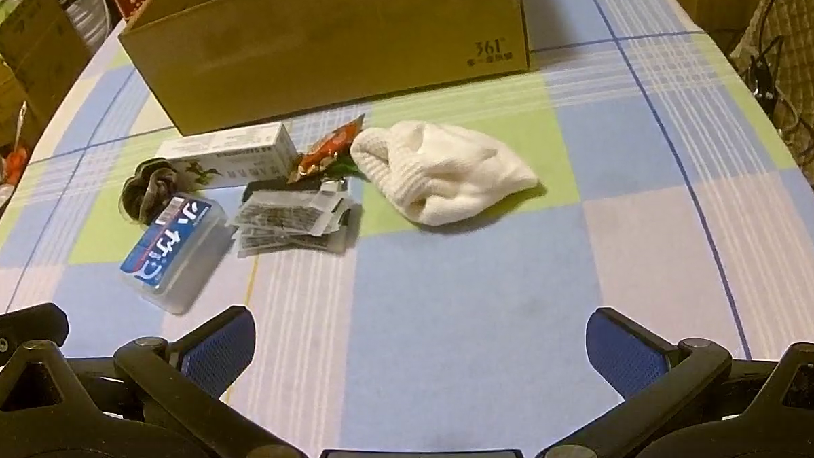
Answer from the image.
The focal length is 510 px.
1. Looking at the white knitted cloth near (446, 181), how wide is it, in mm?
~64 millimeters.
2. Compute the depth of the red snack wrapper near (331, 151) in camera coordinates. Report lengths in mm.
~363 millimeters.
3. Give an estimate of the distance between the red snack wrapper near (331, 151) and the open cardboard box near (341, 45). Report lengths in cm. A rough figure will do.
~9 centimeters.
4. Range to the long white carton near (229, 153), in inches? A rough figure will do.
~15 inches.
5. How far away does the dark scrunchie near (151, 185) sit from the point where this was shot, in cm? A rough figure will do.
~35 centimeters.
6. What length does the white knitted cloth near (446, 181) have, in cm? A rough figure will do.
~10 centimeters.
